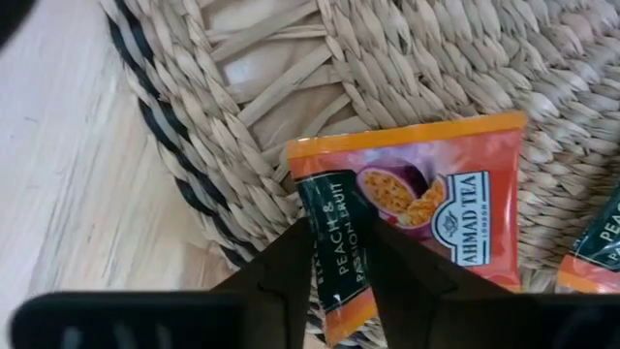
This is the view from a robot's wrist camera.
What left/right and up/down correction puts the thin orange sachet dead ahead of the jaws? right 0.025 meters / up 0.023 meters
